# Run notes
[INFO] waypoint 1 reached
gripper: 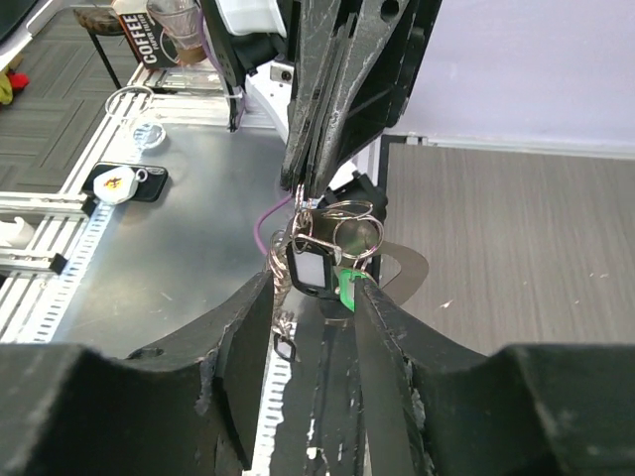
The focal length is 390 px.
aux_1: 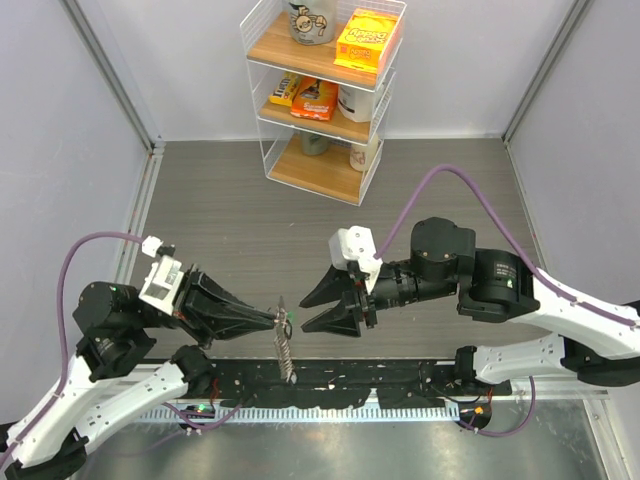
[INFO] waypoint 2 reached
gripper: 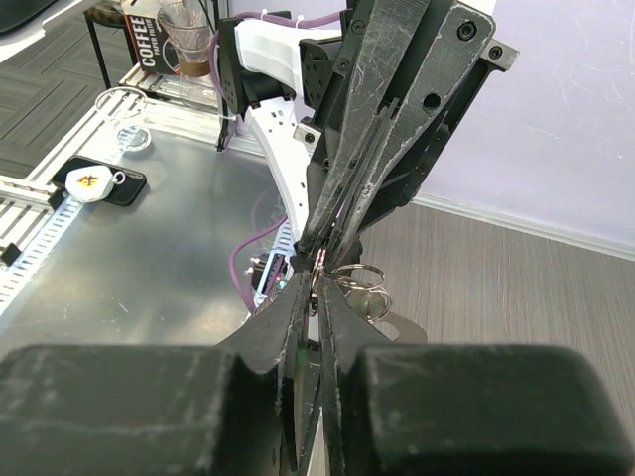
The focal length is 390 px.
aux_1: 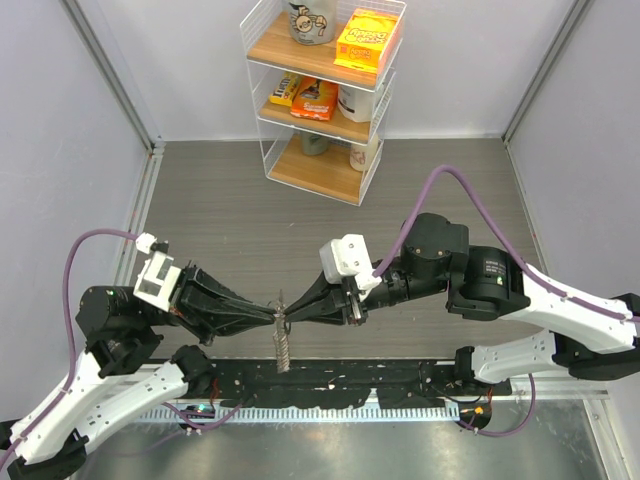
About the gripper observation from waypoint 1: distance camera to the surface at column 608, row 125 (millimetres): 735
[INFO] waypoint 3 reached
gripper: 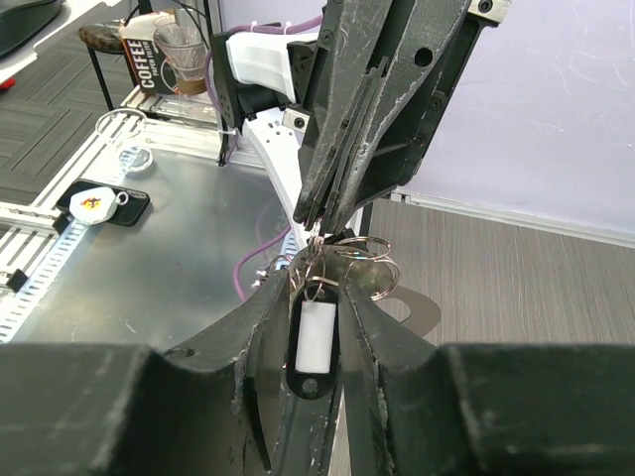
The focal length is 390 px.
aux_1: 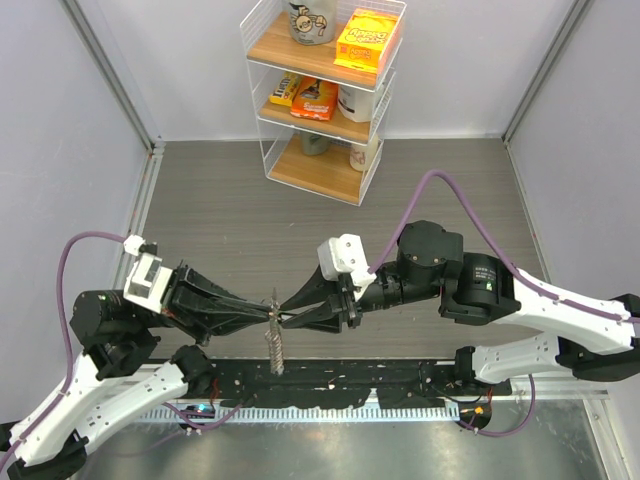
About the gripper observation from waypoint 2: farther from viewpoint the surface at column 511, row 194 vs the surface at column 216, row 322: surface at column 511, row 194
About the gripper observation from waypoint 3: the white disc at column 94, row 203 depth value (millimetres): 649
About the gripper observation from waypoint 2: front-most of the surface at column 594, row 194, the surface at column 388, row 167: surface at column 388, row 167
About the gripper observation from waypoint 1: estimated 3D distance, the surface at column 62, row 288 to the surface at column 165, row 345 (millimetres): 659
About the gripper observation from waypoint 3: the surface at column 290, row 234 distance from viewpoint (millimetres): 692
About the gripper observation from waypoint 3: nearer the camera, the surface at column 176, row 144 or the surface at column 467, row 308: surface at column 467, row 308
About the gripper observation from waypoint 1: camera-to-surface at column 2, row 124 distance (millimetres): 2036
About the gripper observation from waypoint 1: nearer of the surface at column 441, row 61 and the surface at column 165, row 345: surface at column 165, row 345
